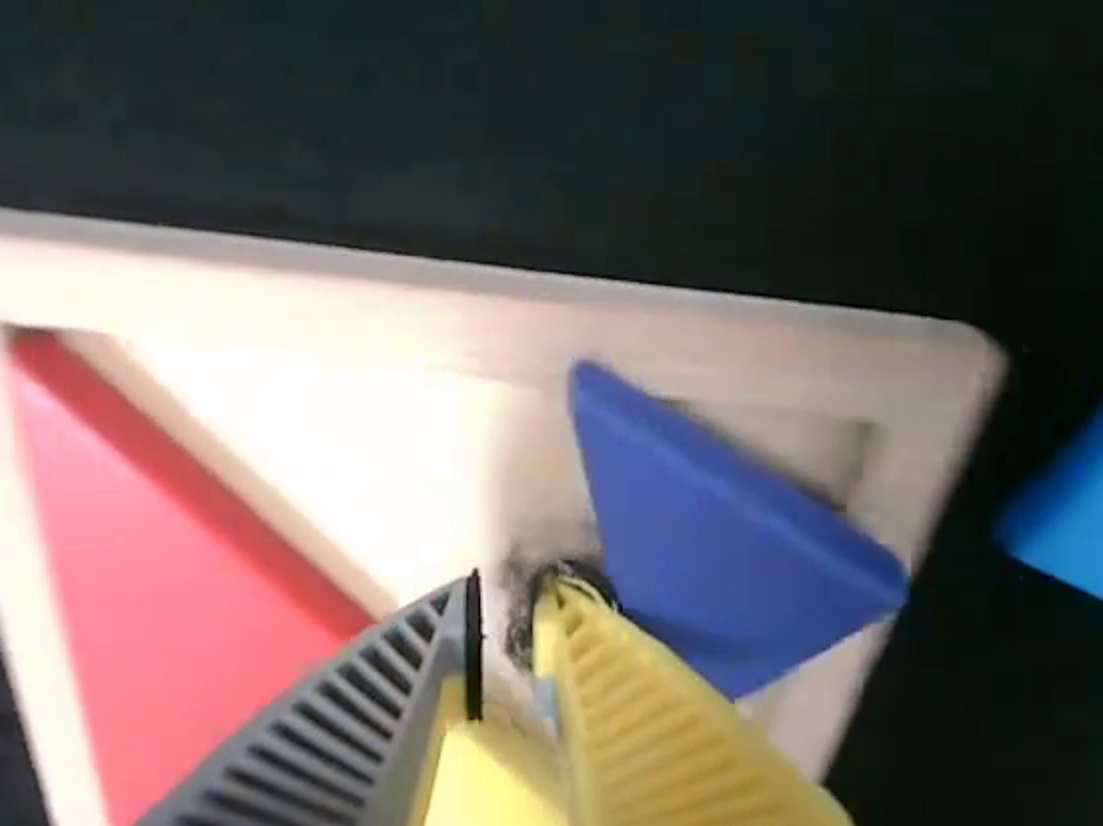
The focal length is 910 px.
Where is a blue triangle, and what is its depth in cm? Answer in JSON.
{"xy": [731, 565], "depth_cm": 10.8}
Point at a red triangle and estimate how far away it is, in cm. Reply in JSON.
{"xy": [197, 615], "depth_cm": 12.2}
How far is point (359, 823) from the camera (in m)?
0.083
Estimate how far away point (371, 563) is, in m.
0.123
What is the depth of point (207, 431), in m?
0.112
